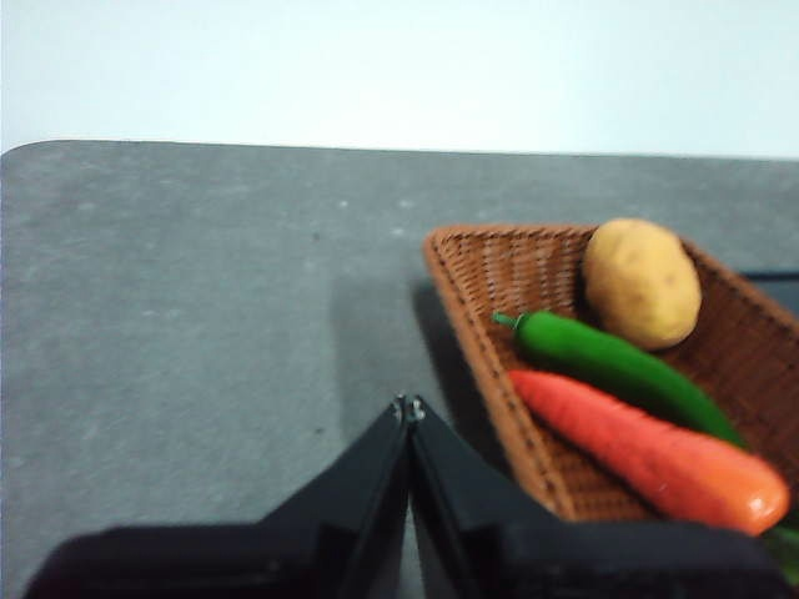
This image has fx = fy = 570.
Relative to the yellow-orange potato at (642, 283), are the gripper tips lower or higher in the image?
The gripper tips are lower in the image.
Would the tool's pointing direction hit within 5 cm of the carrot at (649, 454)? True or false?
false
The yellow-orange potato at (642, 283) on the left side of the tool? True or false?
false
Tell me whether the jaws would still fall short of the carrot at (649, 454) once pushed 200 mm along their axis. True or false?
false
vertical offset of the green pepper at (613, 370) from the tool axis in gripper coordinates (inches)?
The up/down offset of the green pepper at (613, 370) from the tool axis, in the end effector's frame, is 2.9 in down.
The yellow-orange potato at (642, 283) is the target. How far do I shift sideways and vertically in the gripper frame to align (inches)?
Move the gripper 5.5 in right and 1.5 in down.
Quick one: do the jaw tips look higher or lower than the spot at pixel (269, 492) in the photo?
The jaw tips are higher in the photo.
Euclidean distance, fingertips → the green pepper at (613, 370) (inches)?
8.3 in.
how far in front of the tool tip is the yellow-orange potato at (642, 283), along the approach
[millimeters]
Around 210 mm forward.
